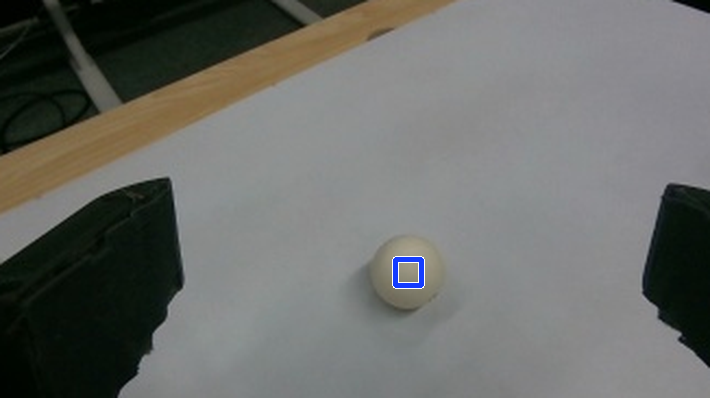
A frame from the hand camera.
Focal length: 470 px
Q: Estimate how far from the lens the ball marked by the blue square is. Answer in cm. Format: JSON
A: {"result_cm": 25}
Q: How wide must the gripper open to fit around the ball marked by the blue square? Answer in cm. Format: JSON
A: {"result_cm": 4}
